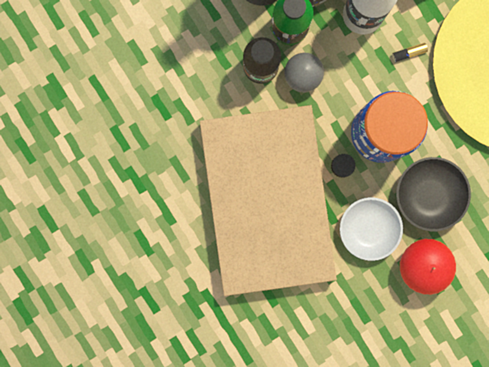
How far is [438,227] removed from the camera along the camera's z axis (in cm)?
134.2

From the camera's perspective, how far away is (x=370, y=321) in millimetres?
1360

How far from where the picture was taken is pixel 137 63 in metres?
1.374

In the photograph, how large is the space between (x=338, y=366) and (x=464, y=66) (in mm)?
472

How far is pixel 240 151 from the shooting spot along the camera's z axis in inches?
52.46

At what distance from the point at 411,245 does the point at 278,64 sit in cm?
31.5

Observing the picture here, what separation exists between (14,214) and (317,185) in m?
0.442

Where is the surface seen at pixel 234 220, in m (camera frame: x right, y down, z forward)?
(-0.015, 0.052, 1.329)

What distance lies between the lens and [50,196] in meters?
1.367

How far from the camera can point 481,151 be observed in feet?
4.490

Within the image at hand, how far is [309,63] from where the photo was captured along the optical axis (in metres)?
1.319

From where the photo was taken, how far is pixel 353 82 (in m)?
1.372

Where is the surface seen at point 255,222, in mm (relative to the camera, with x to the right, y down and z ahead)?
(16, 55, 1329)

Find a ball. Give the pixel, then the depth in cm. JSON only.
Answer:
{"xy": [304, 72], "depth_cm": 131.6}

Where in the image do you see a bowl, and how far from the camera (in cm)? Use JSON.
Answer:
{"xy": [433, 193], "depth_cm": 136.2}

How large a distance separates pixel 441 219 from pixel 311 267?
20.3cm
